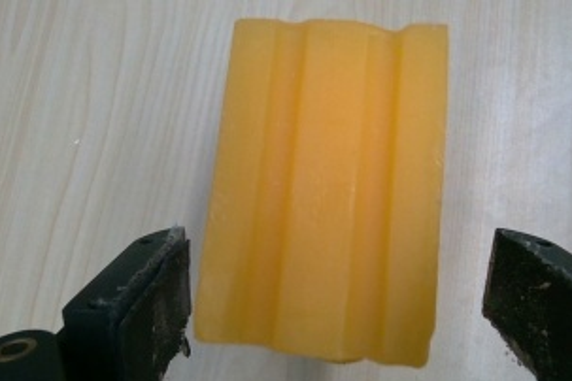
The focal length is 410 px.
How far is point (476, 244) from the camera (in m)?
0.201
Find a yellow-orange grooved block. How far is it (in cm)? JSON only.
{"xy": [319, 270], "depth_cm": 11.9}
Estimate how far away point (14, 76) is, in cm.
23.9
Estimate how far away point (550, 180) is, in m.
0.203
